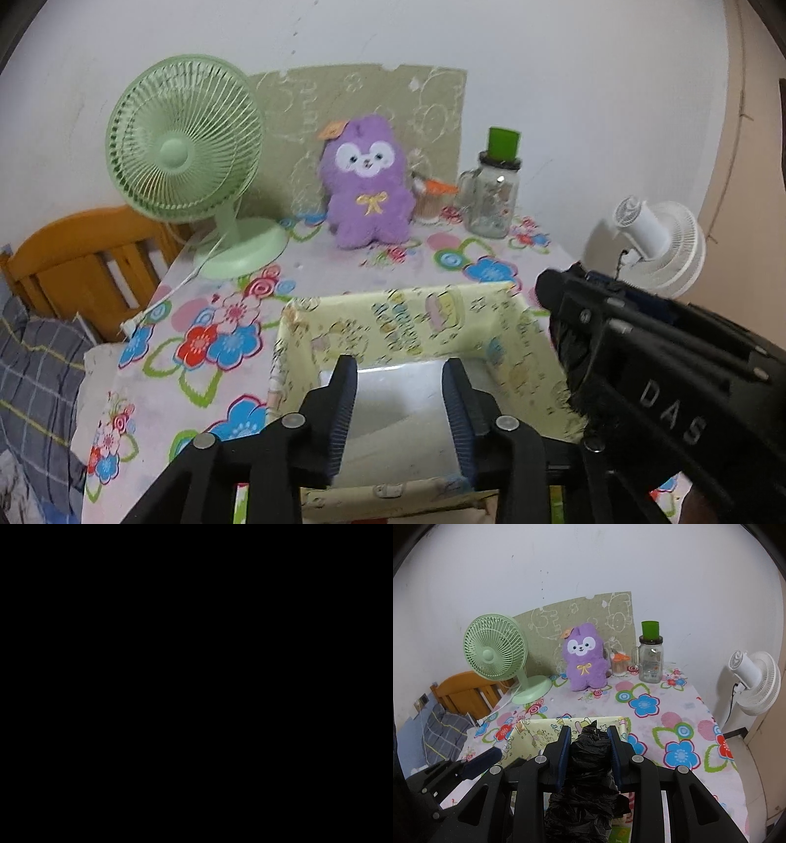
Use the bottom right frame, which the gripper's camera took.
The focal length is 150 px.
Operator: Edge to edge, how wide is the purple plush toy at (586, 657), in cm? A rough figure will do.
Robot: 12 centimetres
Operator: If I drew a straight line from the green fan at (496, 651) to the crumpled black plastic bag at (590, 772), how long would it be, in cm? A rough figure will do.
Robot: 39 centimetres
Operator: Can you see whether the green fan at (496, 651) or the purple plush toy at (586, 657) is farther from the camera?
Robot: The purple plush toy
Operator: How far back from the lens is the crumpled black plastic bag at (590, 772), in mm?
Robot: 92 millimetres
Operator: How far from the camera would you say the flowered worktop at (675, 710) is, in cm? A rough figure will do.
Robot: 33 centimetres
